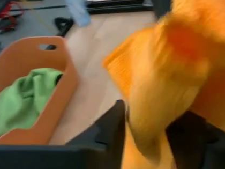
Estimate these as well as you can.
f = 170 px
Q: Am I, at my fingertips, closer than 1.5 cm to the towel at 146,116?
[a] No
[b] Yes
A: a
